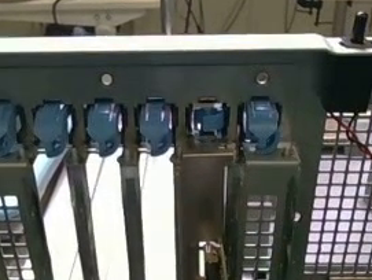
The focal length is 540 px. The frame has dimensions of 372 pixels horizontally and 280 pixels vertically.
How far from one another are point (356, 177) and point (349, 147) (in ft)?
0.052

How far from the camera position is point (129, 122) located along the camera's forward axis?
0.210 metres

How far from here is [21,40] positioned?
7.90 inches

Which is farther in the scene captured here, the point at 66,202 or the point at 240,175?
the point at 66,202

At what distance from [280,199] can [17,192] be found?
10.3cm

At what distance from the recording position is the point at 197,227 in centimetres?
21.5

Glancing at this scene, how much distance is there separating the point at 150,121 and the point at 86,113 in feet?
0.081

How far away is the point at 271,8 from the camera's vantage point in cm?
265.2

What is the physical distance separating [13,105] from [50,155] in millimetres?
24

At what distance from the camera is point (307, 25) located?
8.718 ft

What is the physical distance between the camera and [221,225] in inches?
8.51

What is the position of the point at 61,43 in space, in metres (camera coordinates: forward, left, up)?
(0.197, 0.045, 0.034)

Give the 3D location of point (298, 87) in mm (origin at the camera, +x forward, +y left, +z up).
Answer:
(205, -41, 19)

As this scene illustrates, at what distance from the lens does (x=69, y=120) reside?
0.208 meters

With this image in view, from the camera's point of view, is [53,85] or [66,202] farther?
[66,202]

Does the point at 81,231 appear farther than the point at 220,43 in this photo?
Yes

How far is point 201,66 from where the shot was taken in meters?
0.200
